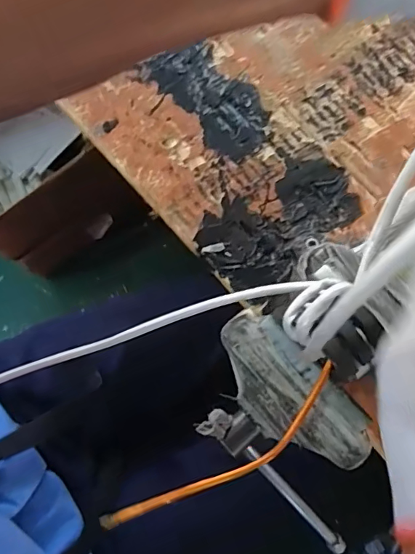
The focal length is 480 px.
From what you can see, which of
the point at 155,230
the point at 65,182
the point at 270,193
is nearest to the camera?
the point at 270,193

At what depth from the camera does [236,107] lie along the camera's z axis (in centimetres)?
45.5

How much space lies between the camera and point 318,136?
45.1 centimetres

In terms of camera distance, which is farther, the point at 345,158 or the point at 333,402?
the point at 345,158

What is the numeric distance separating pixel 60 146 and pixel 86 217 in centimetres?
17.8

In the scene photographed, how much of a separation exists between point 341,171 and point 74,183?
0.617 meters

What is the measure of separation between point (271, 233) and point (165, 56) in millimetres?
203

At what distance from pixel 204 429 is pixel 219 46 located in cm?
36.1

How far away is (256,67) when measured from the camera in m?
0.467

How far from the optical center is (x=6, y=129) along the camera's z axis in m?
0.979

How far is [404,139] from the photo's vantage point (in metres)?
0.448

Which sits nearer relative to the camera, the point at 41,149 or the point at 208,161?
the point at 208,161

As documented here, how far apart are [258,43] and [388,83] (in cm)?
13.1

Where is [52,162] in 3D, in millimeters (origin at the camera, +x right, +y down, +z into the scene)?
(-312, -230, 958)

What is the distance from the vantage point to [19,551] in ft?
1.153

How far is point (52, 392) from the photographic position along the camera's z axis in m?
0.507

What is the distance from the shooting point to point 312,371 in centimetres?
27.2

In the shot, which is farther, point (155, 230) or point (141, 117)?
point (155, 230)

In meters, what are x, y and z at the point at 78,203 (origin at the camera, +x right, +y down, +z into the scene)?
(-0.274, -0.156, 1.006)

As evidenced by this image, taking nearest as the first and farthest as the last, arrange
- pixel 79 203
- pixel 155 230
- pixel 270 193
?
1. pixel 270 193
2. pixel 79 203
3. pixel 155 230

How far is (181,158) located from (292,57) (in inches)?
5.84

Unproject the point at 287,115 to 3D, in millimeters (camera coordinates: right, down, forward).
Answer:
(75, -152, 456)

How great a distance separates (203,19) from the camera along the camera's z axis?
0.177 metres
